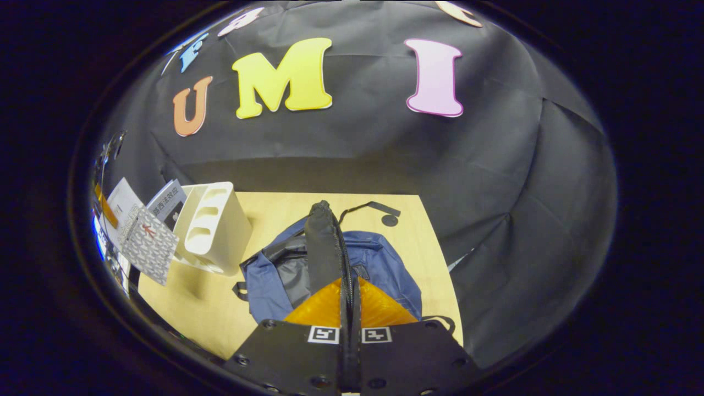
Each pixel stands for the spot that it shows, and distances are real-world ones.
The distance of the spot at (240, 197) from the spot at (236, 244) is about 15.3 in.
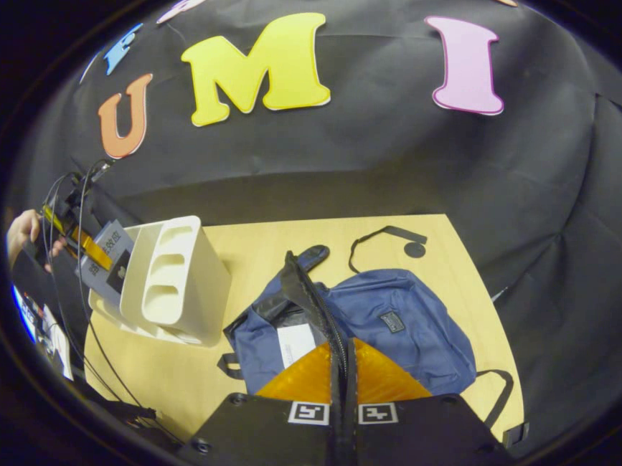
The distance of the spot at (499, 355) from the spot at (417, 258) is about 13.2 in.
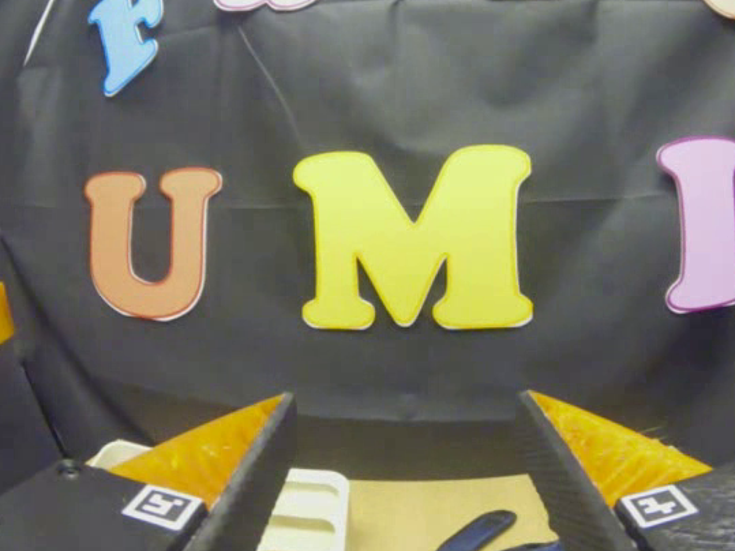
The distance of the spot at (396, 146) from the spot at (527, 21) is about 13.3 in.
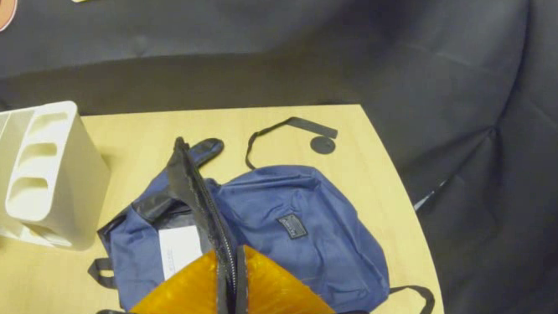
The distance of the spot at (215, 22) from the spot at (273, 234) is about 18.7 in.
